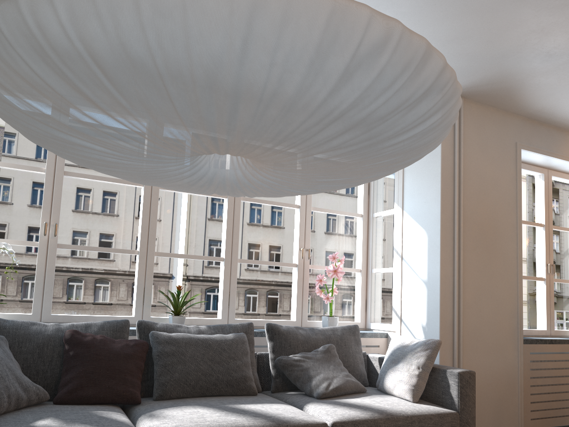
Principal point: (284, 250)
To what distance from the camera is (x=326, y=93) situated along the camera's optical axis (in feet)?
3.63

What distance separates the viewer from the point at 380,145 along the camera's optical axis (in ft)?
4.55

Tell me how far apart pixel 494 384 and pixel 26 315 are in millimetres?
3608

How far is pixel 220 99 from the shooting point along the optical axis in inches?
43.7

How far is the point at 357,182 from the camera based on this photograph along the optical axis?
5.81 feet

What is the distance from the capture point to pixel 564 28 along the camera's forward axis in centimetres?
304

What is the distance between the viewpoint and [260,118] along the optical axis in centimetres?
118

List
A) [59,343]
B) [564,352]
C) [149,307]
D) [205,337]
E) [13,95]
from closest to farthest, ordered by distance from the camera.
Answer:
[13,95] → [59,343] → [205,337] → [149,307] → [564,352]

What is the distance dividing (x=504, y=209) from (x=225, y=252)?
2.43 m

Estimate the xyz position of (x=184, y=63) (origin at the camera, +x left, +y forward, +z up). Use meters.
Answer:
(0.21, 1.01, 0.39)

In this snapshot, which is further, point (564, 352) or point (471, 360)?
point (564, 352)

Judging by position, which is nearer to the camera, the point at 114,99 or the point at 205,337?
the point at 114,99

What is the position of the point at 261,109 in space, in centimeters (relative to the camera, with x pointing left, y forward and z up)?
(5, 114, 33)

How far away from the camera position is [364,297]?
183 inches

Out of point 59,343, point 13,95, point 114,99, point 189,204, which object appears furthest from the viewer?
point 189,204

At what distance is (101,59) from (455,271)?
3.40m

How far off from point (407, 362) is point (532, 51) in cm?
226

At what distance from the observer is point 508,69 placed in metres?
3.58

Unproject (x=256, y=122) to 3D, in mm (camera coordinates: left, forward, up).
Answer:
(67, 1193, 310)

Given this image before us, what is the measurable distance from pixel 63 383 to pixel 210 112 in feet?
6.99

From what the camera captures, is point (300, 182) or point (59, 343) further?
point (59, 343)

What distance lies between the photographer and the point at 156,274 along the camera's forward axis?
183 ft

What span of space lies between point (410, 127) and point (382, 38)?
0.34 metres
